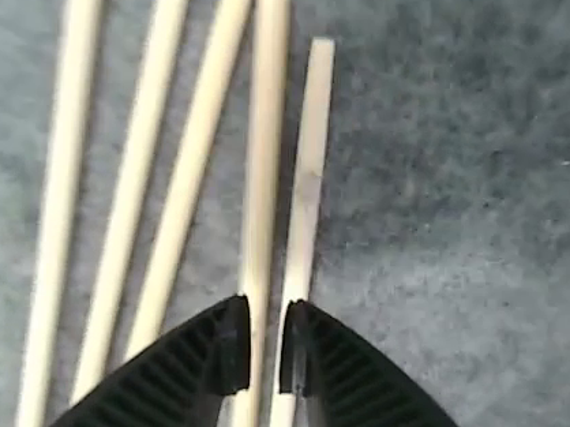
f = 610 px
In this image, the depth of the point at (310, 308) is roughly 12.4 centimetres.
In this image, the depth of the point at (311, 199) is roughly 13.1 centimetres.
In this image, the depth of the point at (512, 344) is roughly 14.0 centimetres.
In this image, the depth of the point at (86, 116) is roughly 13.1 centimetres.
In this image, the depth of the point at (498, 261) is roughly 13.4 centimetres.
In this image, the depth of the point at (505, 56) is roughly 12.0 centimetres.
